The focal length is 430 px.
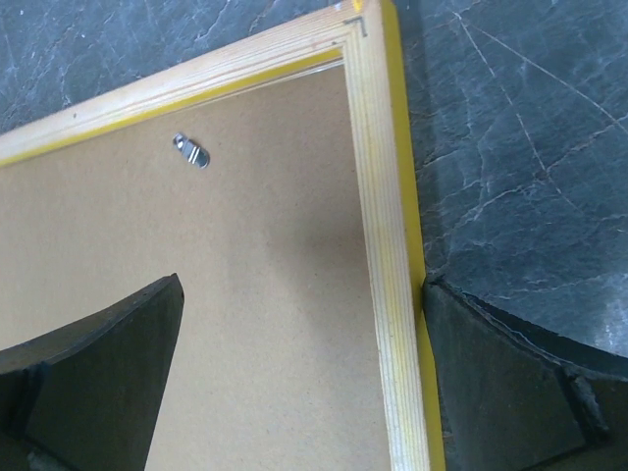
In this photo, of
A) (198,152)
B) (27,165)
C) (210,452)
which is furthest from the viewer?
(27,165)

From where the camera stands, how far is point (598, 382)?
6.1 cm

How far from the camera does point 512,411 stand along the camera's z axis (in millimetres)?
85

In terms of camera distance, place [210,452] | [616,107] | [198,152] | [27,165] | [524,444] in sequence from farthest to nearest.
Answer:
[27,165] → [210,452] → [198,152] → [616,107] → [524,444]

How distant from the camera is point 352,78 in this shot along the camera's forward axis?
153 millimetres

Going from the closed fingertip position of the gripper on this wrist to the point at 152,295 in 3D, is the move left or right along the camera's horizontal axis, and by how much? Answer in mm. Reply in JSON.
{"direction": "left", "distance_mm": 41}

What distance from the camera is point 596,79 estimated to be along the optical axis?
12.9cm

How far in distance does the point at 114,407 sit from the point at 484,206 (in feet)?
0.416

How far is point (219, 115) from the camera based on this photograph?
19.0 cm

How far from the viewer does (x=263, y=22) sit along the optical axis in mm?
179

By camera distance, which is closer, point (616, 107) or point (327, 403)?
point (616, 107)

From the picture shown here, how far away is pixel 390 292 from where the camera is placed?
0.514 feet

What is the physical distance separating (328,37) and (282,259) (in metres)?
0.090

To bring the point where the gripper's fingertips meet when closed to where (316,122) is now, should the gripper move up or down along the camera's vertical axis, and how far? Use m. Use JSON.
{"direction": "up", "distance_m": 0.062}

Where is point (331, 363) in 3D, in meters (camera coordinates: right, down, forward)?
(0.007, 0.054, 0.180)

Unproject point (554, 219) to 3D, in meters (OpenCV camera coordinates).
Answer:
(0.078, -0.005, 0.138)

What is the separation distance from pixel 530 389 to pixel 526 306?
7.4 centimetres

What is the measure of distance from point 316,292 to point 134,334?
0.087m

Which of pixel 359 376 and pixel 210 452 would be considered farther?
pixel 210 452

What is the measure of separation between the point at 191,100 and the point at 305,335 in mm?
118

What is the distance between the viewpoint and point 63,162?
248mm

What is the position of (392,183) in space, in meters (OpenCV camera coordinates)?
(0.028, -0.019, 0.151)

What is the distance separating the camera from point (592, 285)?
135 mm

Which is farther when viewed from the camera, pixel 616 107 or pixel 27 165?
pixel 27 165

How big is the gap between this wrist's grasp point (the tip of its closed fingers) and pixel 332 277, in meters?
0.029

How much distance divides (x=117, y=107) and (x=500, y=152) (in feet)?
0.602

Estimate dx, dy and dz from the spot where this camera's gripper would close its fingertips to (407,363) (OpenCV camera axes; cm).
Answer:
(3.9, 3.0, 0.8)
